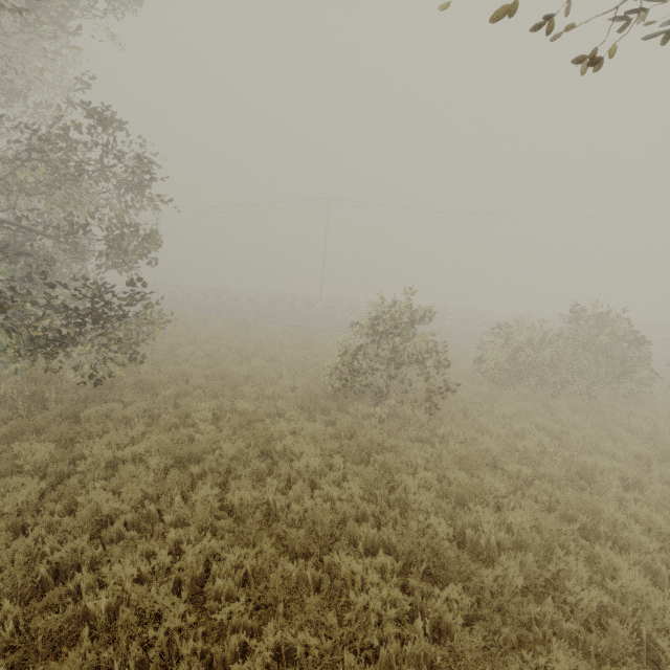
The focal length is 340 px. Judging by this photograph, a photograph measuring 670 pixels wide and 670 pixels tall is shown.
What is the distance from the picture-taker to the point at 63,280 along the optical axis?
627 inches

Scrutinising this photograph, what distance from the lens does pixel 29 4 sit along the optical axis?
793 centimetres

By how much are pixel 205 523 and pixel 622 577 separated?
6.00 metres

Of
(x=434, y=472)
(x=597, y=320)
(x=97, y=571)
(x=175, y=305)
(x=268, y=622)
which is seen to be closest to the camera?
(x=268, y=622)

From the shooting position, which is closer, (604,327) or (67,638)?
(67,638)

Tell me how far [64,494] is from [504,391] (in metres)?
12.8

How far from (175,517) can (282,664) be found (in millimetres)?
2753

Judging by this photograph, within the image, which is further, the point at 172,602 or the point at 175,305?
the point at 175,305

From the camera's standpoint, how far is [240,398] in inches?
400

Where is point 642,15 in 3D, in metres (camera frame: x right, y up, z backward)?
(1.46, 1.52, -1.59)

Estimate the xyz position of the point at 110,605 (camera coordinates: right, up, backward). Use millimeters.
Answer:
(-2702, -3256, -4031)

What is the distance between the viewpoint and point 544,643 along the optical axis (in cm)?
413

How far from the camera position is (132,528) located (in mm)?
5363

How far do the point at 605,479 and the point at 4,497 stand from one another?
36.1 ft

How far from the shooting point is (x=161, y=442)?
679 centimetres

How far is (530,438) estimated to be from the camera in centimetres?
841

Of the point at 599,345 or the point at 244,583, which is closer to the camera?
the point at 244,583

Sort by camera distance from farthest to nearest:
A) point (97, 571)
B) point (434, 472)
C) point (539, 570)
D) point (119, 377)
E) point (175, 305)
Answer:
point (175, 305)
point (119, 377)
point (434, 472)
point (539, 570)
point (97, 571)

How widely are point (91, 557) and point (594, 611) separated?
6.79 m

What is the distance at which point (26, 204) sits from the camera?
50.6 feet

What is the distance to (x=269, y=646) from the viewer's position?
140 inches

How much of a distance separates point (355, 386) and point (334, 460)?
10.6ft
